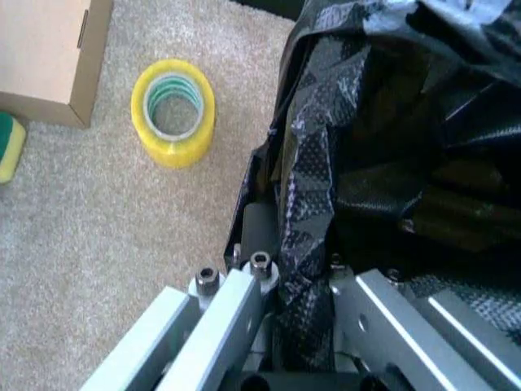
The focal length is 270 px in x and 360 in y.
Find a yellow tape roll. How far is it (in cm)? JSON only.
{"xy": [167, 77], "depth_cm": 41.0}
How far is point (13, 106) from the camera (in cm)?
36.1
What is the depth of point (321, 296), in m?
0.093
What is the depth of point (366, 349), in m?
0.081
